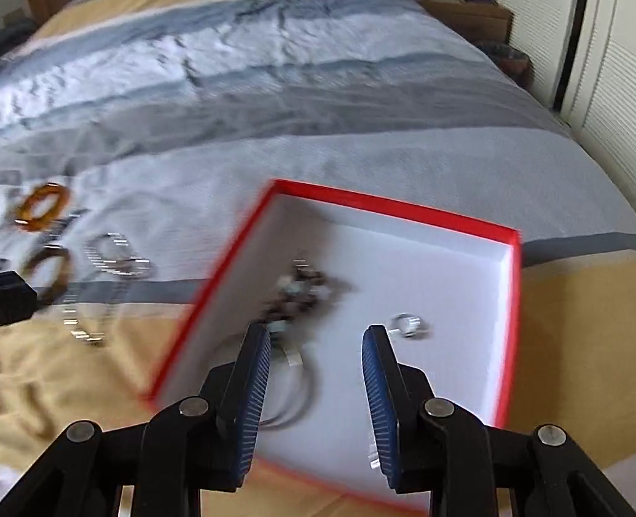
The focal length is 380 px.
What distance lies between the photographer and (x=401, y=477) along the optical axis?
0.217ft

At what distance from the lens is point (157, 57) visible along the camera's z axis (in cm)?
68.6

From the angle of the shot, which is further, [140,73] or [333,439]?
[140,73]

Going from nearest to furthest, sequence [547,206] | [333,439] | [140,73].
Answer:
1. [333,439]
2. [547,206]
3. [140,73]

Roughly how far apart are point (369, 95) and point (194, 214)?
0.294 meters

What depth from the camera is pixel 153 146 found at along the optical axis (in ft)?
1.400

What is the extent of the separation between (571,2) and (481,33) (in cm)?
50.4

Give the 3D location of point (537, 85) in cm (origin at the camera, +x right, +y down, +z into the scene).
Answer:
(91.0, -69.9, 125.5)

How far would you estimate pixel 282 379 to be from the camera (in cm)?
24.6

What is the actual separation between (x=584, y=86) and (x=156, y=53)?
1.341 m

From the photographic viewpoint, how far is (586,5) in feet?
2.711

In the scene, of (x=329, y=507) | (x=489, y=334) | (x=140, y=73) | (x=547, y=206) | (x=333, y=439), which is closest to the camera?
(x=329, y=507)

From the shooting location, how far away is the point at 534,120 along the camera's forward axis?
43.3 centimetres

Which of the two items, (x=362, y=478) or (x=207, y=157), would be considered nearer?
(x=362, y=478)

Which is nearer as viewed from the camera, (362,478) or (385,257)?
(362,478)

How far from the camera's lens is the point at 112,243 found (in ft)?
1.078

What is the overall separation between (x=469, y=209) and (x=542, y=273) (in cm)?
9.1

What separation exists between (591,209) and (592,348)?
0.171 metres

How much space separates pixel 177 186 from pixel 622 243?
0.465 meters

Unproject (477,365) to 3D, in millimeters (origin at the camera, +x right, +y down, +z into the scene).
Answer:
(110, 75, 240)

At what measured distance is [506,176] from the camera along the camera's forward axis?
1.170ft

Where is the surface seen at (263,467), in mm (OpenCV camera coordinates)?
(-33, 129, 207)

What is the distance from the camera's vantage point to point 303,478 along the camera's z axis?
196 mm
